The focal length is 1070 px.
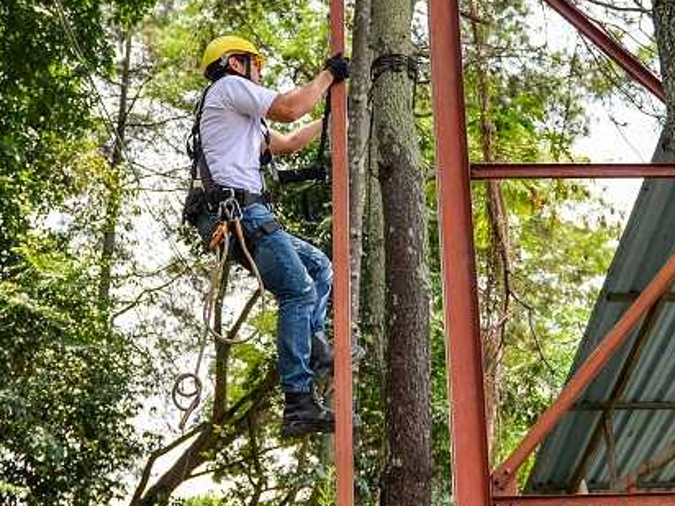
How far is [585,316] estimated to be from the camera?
1863 centimetres

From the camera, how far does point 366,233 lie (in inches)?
394

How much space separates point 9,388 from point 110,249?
3862mm

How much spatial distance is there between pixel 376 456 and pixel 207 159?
15.4 ft

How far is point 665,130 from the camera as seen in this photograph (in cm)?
397

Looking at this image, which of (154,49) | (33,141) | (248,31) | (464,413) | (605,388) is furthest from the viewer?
(154,49)

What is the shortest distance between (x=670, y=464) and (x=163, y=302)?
38.1ft

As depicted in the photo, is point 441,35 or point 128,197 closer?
point 441,35

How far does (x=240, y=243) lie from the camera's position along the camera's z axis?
483cm

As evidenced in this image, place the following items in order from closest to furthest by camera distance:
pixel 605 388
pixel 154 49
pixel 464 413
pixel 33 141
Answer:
1. pixel 464 413
2. pixel 605 388
3. pixel 33 141
4. pixel 154 49

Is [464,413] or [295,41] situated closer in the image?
[464,413]

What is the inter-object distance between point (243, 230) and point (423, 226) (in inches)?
118

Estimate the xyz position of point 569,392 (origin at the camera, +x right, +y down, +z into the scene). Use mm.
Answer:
(1078, 644, 4918)

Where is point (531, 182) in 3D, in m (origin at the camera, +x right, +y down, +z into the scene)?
(2.58, -0.93, 13.96)

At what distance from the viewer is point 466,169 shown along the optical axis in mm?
5144

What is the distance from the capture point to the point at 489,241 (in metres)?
11.2

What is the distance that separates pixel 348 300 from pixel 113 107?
18312 mm

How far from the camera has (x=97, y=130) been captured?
17.2 metres

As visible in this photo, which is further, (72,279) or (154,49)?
(154,49)

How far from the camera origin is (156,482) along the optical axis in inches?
648

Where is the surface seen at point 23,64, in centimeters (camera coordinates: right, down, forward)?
(-444, -269, 1543)

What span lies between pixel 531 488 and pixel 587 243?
8073 mm

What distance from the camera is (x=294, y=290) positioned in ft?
15.9
